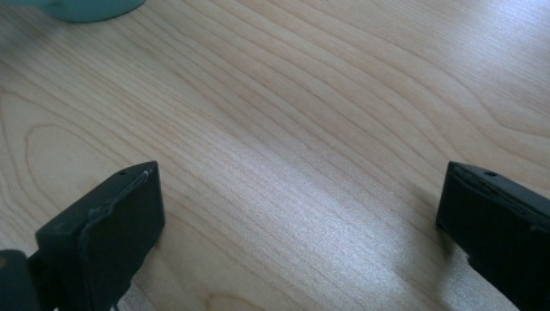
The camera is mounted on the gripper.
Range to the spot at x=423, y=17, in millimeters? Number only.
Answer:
143
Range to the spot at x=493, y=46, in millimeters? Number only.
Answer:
134
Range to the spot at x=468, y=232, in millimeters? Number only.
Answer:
74
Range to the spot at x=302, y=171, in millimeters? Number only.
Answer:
106
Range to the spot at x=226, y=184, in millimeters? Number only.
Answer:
104
